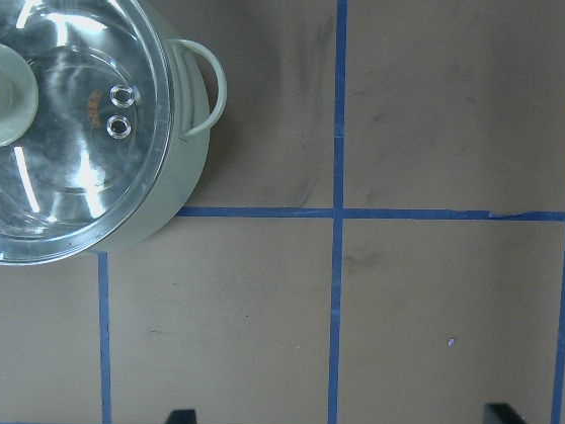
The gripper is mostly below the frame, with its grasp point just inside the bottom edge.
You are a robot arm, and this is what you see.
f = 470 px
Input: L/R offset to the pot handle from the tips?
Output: 9.2 cm to the left.
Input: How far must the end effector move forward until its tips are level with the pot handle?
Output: Roughly 20.6 cm.
